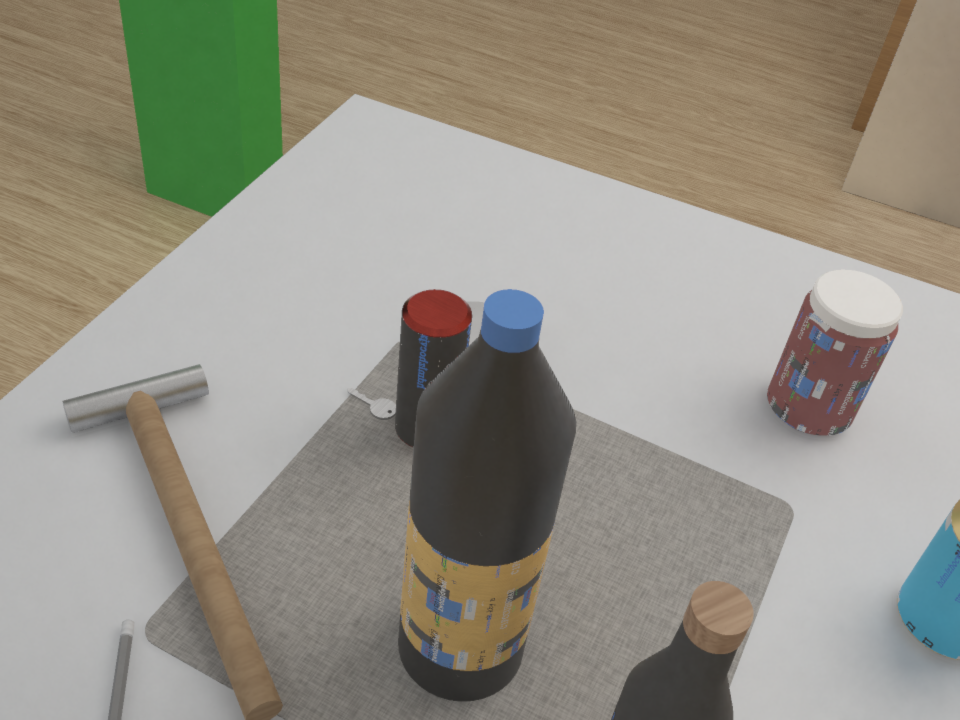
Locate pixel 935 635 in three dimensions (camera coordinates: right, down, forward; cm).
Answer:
(32.7, 19.8, 75.6)

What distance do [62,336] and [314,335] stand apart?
1089mm

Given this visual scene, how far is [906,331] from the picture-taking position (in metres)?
1.035

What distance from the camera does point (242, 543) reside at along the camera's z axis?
778 mm

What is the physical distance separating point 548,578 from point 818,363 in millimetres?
289

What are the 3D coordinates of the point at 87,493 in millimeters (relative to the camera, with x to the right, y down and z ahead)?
(-298, 101, 799)

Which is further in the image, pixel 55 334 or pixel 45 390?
pixel 55 334

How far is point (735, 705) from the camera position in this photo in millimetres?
724

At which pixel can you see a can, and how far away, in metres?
[427, 349], 0.779 metres

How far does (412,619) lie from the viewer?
26.38 inches

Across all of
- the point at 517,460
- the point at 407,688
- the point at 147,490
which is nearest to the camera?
the point at 517,460

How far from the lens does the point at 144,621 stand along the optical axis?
72.6cm

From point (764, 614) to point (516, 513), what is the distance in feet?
0.998

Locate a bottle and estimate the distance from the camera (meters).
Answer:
(483, 504), 0.559 meters

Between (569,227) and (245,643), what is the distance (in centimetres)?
58.2

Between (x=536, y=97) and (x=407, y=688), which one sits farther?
(x=536, y=97)

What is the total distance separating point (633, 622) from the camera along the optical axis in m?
0.762

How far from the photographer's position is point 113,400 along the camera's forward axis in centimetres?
83.5

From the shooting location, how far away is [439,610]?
2.093ft
